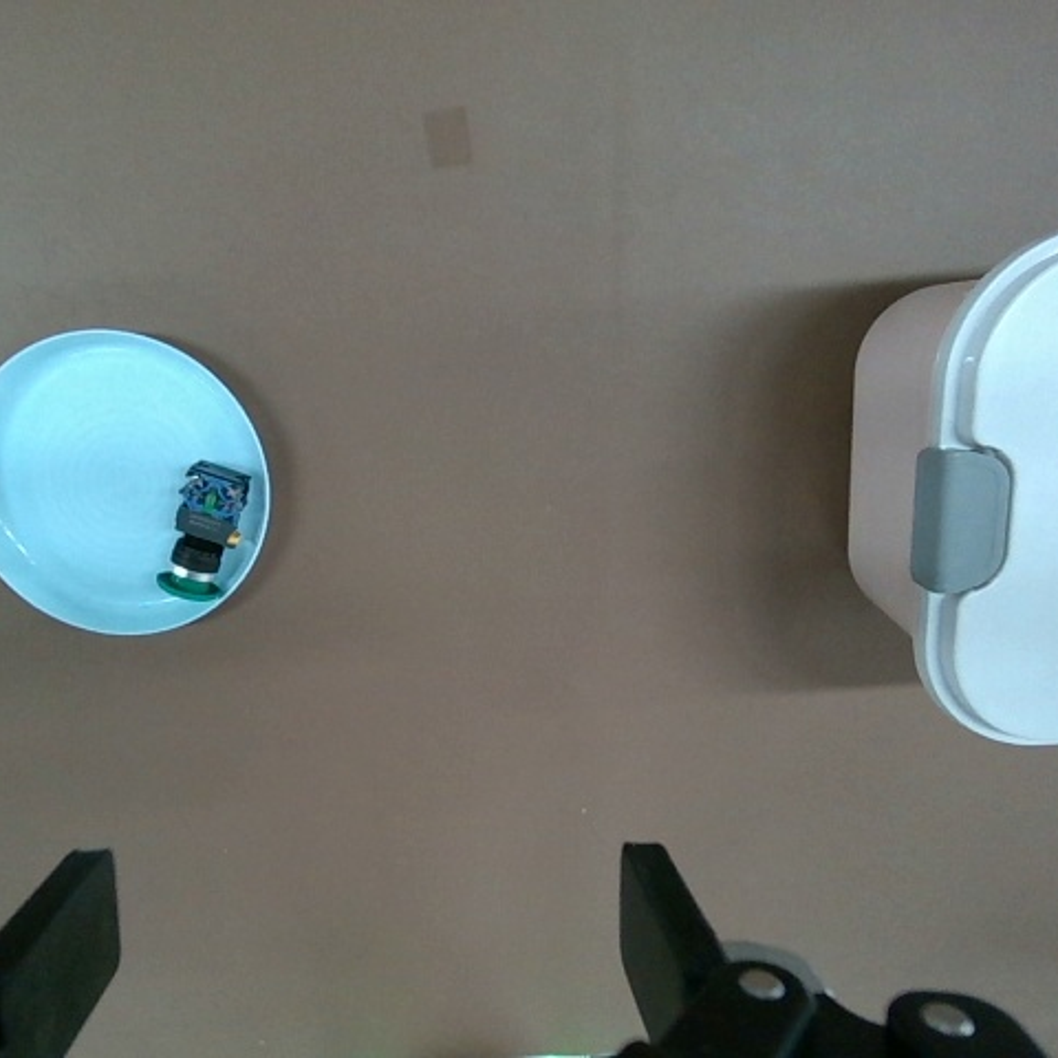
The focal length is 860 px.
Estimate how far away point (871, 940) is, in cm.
60.8
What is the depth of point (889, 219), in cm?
48.1
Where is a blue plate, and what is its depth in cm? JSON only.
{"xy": [84, 430], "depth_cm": 51.1}
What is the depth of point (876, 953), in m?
0.611
